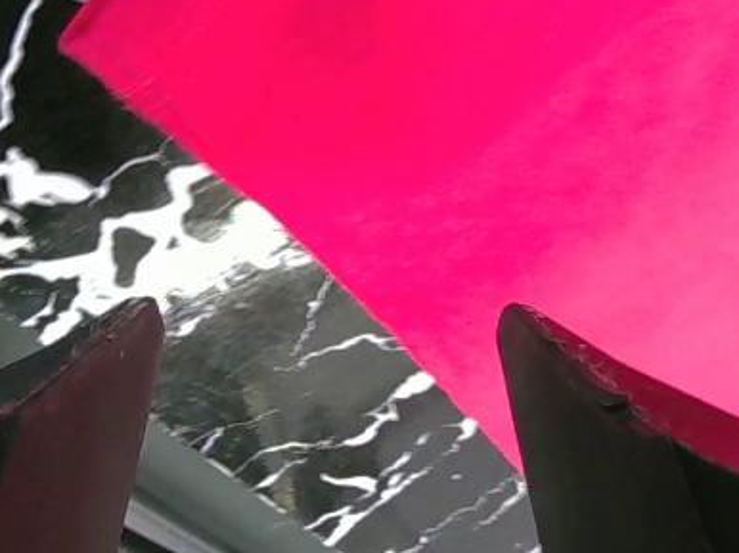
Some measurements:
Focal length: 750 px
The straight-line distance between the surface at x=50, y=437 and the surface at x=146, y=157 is 7.8cm.
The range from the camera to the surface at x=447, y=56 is 16.6cm.
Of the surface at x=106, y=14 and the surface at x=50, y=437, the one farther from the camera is the surface at x=106, y=14.
